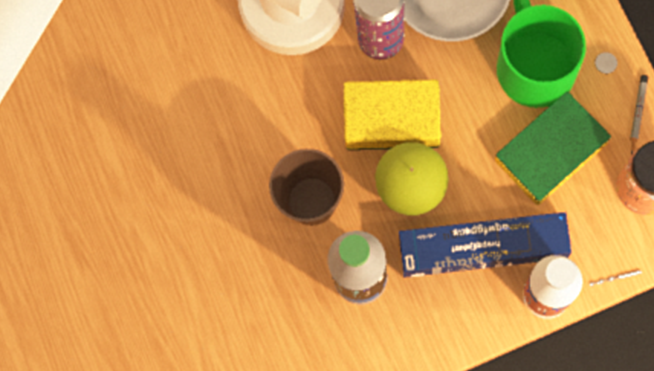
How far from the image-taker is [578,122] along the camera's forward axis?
1480 mm

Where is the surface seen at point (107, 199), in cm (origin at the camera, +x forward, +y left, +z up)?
(152.1, 24.6, -1.5)

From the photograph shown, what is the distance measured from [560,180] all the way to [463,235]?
0.125m

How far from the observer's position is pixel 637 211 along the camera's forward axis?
1465mm

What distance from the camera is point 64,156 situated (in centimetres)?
153.6

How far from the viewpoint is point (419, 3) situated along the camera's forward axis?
1.547m

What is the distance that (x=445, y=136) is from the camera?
4.969 ft

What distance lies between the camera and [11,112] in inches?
61.08

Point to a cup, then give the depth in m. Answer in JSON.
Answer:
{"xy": [306, 187], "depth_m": 1.507}

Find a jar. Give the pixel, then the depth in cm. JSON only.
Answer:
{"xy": [653, 177], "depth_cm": 138.6}

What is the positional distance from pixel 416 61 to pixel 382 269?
0.953 ft

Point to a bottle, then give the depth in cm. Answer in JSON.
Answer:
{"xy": [358, 266], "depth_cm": 132.2}

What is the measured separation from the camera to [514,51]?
5.015ft

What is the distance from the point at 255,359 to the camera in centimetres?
147.0

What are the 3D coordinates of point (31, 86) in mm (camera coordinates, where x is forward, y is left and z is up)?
(1557, 340, 114)
